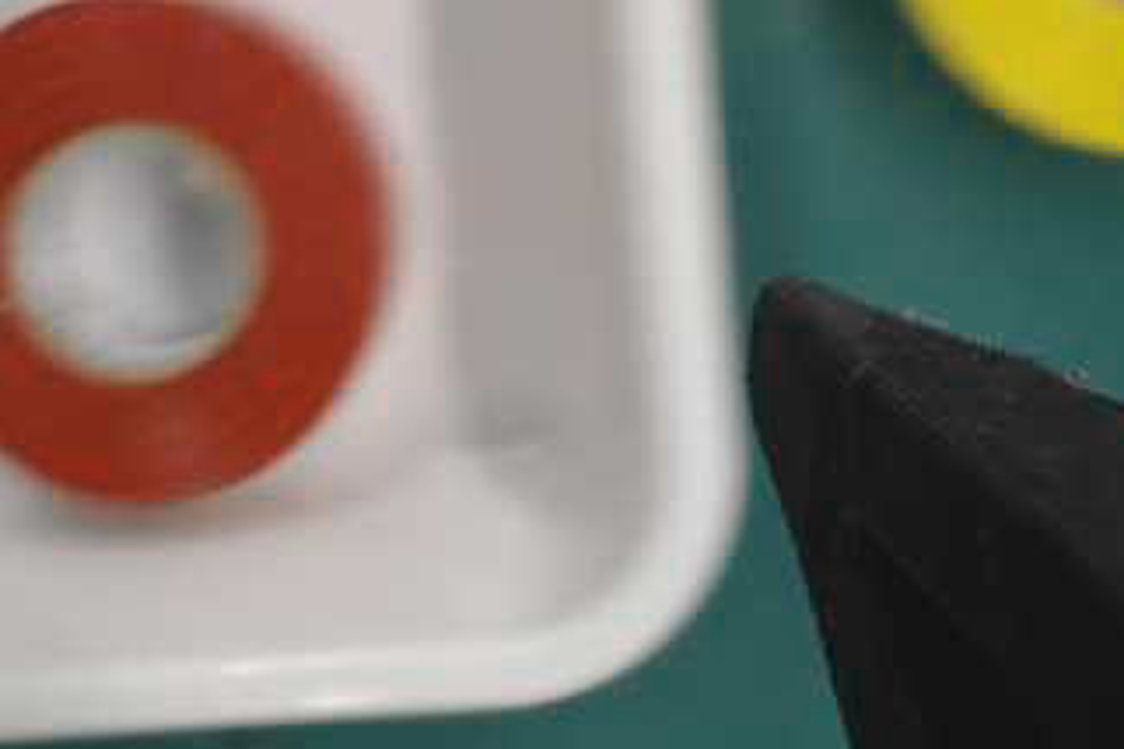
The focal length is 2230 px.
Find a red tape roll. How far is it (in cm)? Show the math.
Pixel: (197, 68)
Endpoints: (44, 12), (249, 473)
Apparent span = √((249 − 44)² + (473 − 12)²) = 505 px
True span ≈ 7.1 cm
Distance = focal length × true span / apparent span = 2230 × 7.1 / 505 = 31.4 cm
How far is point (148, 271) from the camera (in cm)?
33.6
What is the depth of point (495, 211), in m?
0.326
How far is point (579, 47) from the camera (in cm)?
29.8
